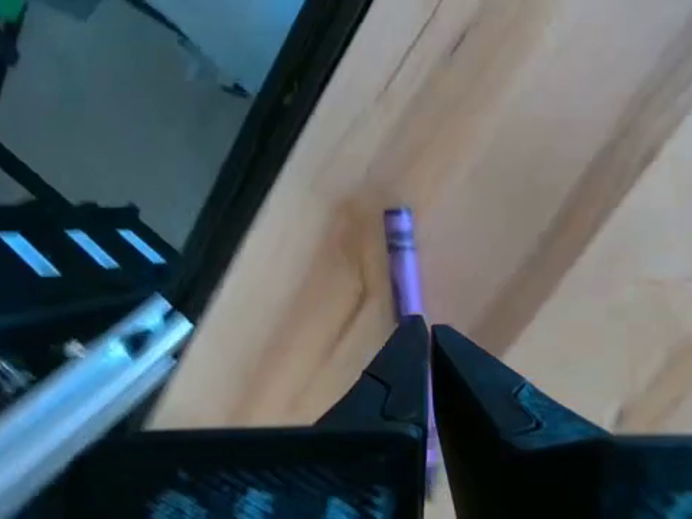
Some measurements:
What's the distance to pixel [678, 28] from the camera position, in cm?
11.0 cm
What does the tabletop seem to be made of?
Light wood
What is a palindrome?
A palindrome is a word or phrase that reads the same forwards and backwards.
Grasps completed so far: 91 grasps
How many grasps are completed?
91 grasps
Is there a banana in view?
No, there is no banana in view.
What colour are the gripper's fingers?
Black
